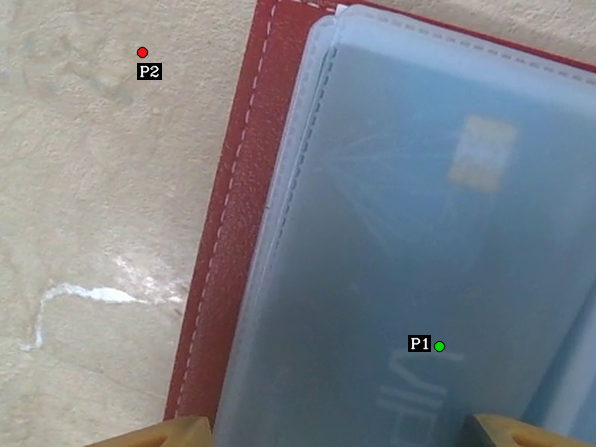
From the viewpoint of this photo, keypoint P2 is 10.0 cm away.
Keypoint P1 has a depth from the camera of 8.7 cm.
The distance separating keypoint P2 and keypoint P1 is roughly 7.6 cm.
